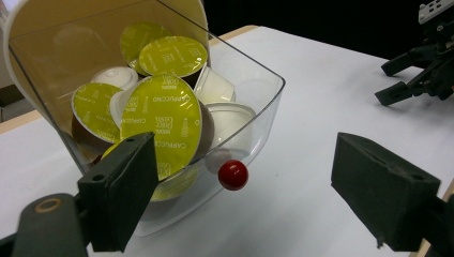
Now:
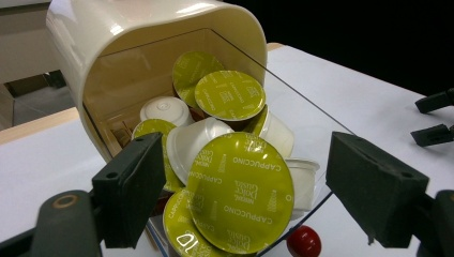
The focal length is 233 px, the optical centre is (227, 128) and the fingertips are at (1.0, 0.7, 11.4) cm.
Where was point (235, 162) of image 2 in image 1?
[155, 101]
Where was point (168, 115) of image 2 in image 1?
[116, 80]
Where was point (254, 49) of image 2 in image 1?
[195, 13]
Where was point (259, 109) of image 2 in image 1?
[199, 67]
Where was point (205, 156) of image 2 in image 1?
[132, 103]
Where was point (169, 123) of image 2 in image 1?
[116, 88]
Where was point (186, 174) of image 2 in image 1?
[121, 122]
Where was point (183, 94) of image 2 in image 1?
[132, 63]
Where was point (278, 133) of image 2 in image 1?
[217, 85]
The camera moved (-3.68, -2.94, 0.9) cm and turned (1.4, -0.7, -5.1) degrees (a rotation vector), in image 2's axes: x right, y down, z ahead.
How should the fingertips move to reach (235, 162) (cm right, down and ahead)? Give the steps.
Same point in image 1: (155, 101)
Lens distortion: small
Corrected for the turn = (155, 101) rotated by (-1.4, 0.7, 5.1) degrees = (161, 101)
Shift in x = 161 - 235 = -74 px
Pixels from centre = 161 - 227 = -66 px
Depth = (focal length * move right - pixels from centre * move ahead) / shift = (233 * (-3.68) - (-66) * 0.9) / (-74) = (-857.44 - (-59.4)) / (-74) = -798.04 / (-74) = 10.8 cm
Right of the camera = (x - centre x) * depth / focal length = (235 - 227) * 10.8 / 233 = 0.4 cm
Down from the camera = (y - centre y) * depth / focal length = (162 - 128) * 10.8 / 233 = 1.6 cm
From the fingertips = (right, down, depth) - fingertips = (0.4, 1.6, 10.8) - (1.0, 0.7, 11.4) = (-0.6, 0.9, -0.6) cm
Between the fingers? yes
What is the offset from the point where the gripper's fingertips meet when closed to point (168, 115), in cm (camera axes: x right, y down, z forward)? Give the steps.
Same point in image 1: (116, 80)
Lens distortion: small
Corrected for the turn = (116, 80) rotated by (-1.4, 0.7, 5.1) degrees = (124, 77)
Shift in x = 124 - 168 = -44 px
Pixels from centre = 124 - 227 = -103 px
Depth = (focal length * move right - pixels from centre * move ahead) / shift = (233 * (-3.68) - (-103) * 0.9) / (-44) = (-857.44 - (-92.7)) / (-44) = -764.74 / (-44) = 17.4 cm
Right of the camera = (x - centre x) * depth / focal length = (168 - 227) * 17.4 / 233 = -4.4 cm
Down from the camera = (y - centre y) * depth / focal length = (115 - 128) * 17.4 / 233 = -1.0 cm
From the fingertips = (right, down, depth) - fingertips = (-4.4, -1.0, 17.4) - (1.0, 0.7, 11.4) = (-5.4, -1.7, 6.0) cm
Between the fingers? no
